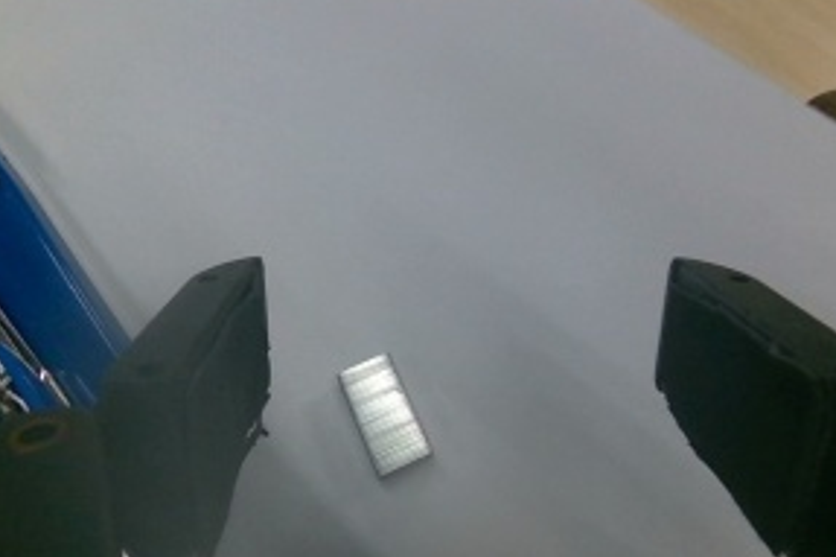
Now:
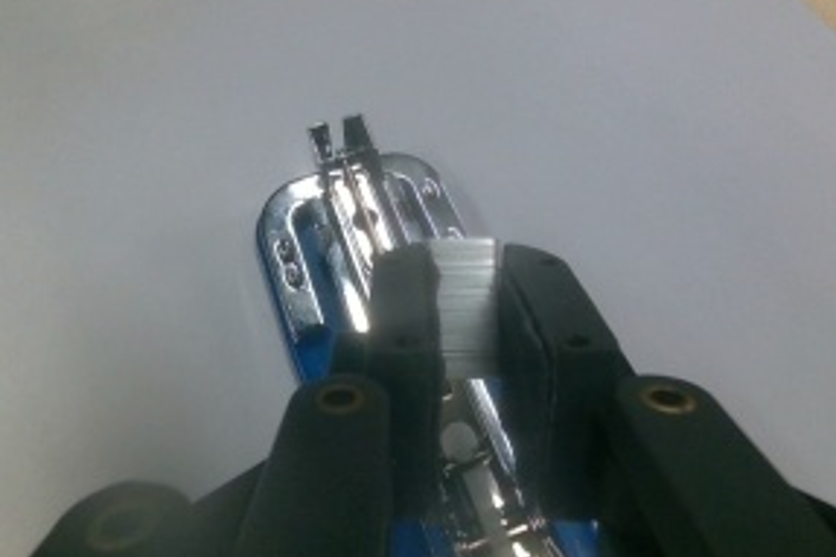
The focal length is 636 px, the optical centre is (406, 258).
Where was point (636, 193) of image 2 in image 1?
[174, 43]
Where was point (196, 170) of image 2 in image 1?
out of view
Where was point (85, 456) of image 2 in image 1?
out of view
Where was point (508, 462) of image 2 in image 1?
out of view
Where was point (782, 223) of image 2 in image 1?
[320, 21]
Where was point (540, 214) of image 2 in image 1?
[77, 97]
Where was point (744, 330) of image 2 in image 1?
[293, 134]
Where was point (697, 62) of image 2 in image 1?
out of view
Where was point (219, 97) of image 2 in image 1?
out of view
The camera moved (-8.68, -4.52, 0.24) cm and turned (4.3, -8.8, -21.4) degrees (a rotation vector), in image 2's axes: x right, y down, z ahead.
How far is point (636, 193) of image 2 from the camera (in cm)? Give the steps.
Same point in image 1: (174, 43)
Lens distortion: small
Without the rotation = (174, 43) rotated by (-4.3, 8.8, 21.4) degrees = (361, 52)
Shift in x = 361 - 636 = -275 px
Pixels from centre = 361 - 406 = -45 px
Depth = (focal length * move right - pixels from centre * move ahead) / shift = (636 * (-8.68) - (-45) * 0.24) / (-275) = (-5520.48 - (-10.8)) / (-275) = -5509.68 / (-275) = 20.0 cm
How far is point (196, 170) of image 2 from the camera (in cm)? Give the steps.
Same point in image 1: out of view, so can't triangulate
Depth ~ 20.3 cm
